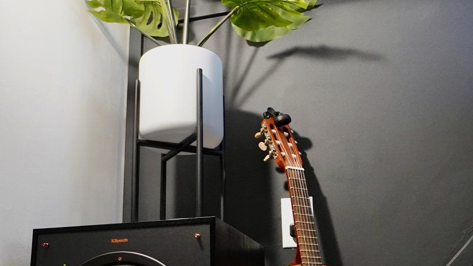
What depth does the camera see the black metal plant stand at pixel (x=175, y=151) at? No need to be exact.
I'd say 1.6m.
How far are the black metal plant stand at pixel (x=175, y=151) and pixel (x=421, y=177) from each other? No need to be exact.
My estimate is 0.6m.
Tell me the distance from the viewpoint to pixel (x=396, y=172). No need to be exact.
Its depth is about 1.6m.
Under 2m from the camera, pixel (x=190, y=71)?
Yes.
How far away from the viewer does pixel (x=115, y=247) sit? No need to be exact.
Roughly 1.1m from the viewpoint.
What is the distance between the camera and pixel (x=421, y=177)? No need to be exact.
About 1.6m from the camera.
